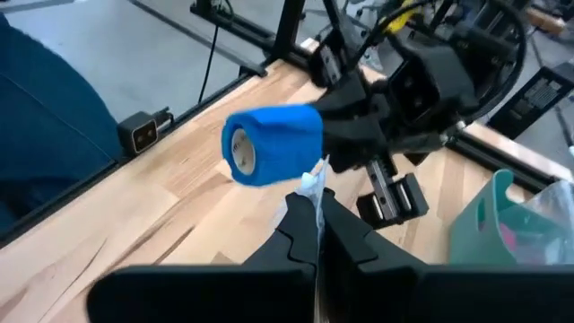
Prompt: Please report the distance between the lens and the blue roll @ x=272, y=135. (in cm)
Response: 17.6 cm

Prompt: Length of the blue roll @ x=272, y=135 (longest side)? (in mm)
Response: 70 mm

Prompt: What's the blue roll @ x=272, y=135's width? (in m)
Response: 0.050 m

